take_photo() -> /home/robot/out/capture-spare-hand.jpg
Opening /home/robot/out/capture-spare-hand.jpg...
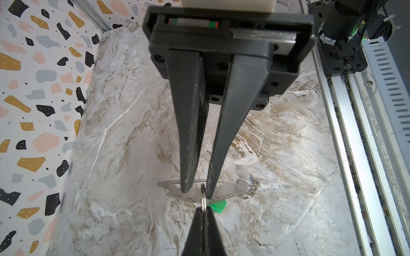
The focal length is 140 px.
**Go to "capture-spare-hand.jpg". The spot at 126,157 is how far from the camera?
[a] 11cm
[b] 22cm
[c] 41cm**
c

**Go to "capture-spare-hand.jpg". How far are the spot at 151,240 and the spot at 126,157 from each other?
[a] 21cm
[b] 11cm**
a

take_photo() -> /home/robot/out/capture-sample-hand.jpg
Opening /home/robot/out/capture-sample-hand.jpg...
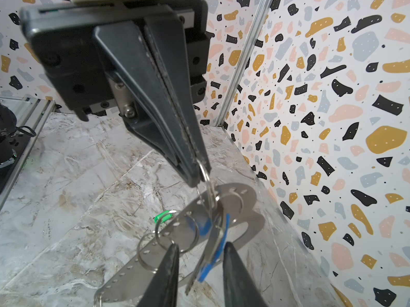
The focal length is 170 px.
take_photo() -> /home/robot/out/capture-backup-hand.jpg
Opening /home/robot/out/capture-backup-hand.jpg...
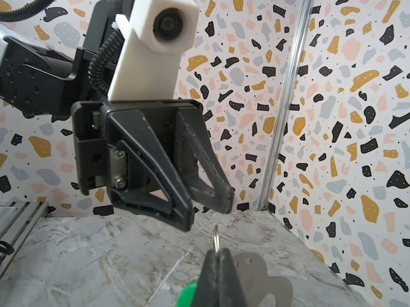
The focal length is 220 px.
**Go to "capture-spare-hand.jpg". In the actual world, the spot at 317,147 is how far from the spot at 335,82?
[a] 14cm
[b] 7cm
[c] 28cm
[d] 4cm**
a

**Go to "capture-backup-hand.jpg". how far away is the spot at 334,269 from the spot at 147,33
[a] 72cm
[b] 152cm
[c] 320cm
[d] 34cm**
a

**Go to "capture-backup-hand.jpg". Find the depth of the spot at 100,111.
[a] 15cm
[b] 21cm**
a

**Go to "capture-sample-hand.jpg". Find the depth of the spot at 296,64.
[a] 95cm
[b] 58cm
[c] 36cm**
b

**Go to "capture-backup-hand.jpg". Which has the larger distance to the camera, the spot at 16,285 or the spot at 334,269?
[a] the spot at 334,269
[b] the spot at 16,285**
a

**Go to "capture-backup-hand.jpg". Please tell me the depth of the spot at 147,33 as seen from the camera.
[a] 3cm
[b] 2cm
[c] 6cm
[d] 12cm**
d

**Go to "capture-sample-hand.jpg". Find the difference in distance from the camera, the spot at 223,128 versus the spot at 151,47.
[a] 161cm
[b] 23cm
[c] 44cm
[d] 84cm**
d

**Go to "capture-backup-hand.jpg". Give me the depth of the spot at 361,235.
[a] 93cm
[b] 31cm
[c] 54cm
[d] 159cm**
c

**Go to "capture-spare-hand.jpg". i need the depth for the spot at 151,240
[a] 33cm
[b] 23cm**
a

